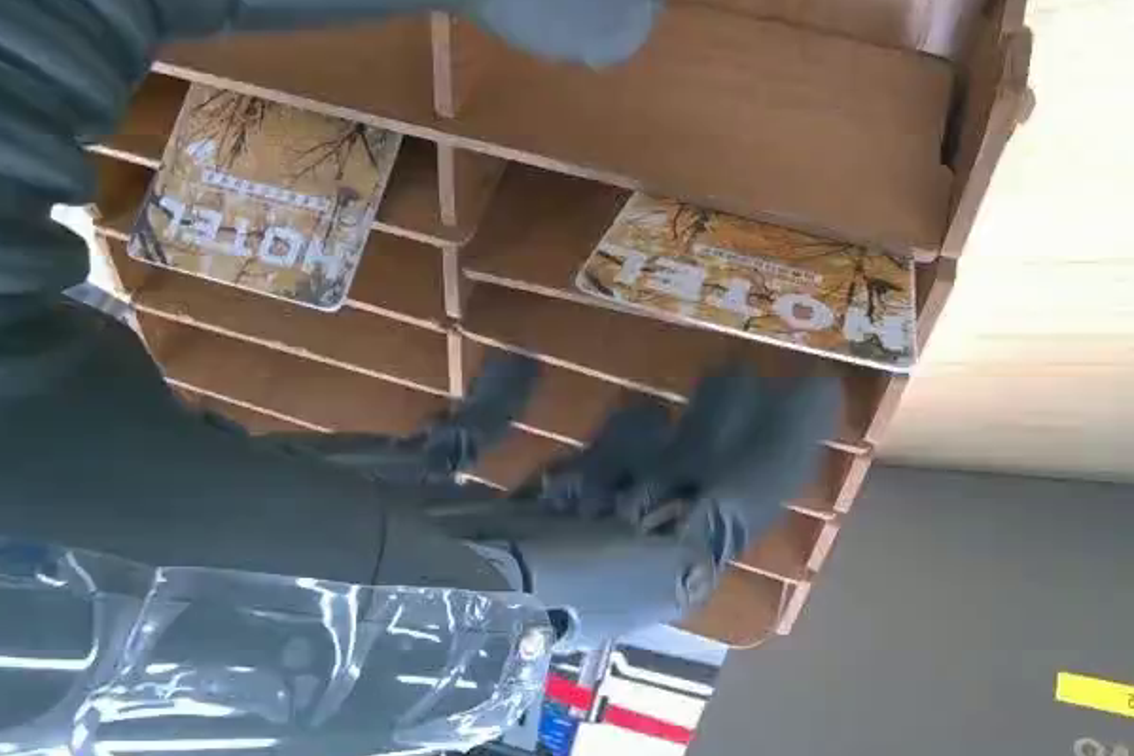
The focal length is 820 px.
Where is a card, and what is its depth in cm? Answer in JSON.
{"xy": [752, 281], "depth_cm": 13.9}
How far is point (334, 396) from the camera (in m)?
0.239
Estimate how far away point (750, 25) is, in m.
0.188
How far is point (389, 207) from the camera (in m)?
0.184
